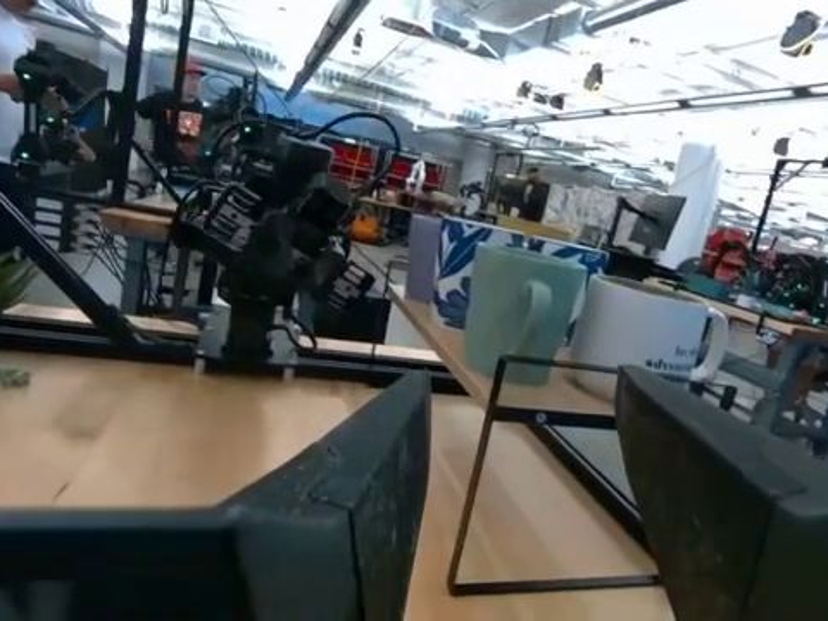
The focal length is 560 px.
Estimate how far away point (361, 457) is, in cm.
7.1
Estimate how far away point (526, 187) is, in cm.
544.8
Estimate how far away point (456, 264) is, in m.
0.539
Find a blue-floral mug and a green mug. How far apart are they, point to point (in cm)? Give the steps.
Blue-floral mug: pixel (463, 233), depth ~ 53.2 cm
Green mug: pixel (525, 283), depth ~ 39.9 cm
Gap across the image ~ 6.9 cm
Depth gap = 53.2 - 39.9 = 13.3 cm
Total distance = sqrt(gap across the image**2 + depth gap**2) = sqrt(6.9**2 + 13.3**2) = 15.0 cm
